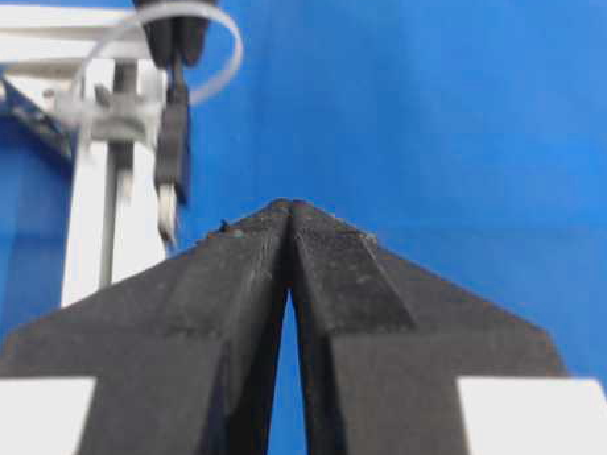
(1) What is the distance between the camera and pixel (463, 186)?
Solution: In camera coordinates, pixel (463, 186) has a depth of 0.316 m.
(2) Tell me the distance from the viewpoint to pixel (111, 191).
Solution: Seen from the camera, pixel (111, 191) lies at a depth of 0.265 m.
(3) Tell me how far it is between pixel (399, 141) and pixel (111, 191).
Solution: The segment joining pixel (399, 141) and pixel (111, 191) has a length of 0.118 m.
